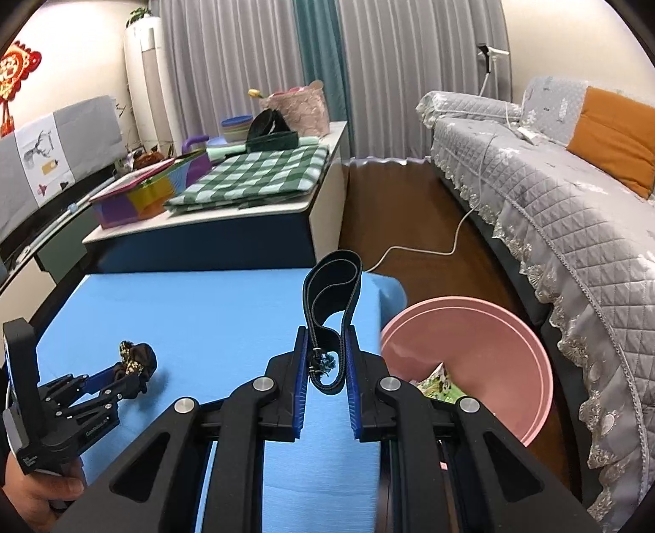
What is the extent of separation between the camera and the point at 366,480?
156 millimetres

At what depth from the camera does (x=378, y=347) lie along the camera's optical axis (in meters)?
0.266

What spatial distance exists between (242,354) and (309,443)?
5.18 inches

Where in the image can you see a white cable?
(433, 252)

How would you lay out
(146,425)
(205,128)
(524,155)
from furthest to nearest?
(205,128), (524,155), (146,425)

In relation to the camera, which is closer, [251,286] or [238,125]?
[251,286]

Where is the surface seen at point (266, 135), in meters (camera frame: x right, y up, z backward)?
(-0.165, 0.355, -0.629)

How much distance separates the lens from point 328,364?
0.365ft

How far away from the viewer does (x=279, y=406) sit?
70 mm

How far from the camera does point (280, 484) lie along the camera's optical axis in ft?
0.516

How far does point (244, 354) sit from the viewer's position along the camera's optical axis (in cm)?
27.5

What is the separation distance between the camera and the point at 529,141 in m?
0.737

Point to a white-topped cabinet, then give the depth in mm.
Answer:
(225, 214), 351 mm

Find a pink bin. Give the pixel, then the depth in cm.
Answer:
[487,346], 33.9 cm

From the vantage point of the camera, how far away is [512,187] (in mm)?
573

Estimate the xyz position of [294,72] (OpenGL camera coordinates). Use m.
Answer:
(-0.249, 1.499, -1.592)

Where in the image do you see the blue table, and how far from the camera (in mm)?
(208, 317), 328 mm

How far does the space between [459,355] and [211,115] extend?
2.387 meters

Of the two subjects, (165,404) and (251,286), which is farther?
(251,286)

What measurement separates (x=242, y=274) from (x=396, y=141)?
6.313 ft

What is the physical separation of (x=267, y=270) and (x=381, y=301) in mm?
179

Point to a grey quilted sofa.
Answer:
[558, 197]

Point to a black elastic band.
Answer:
(332, 290)
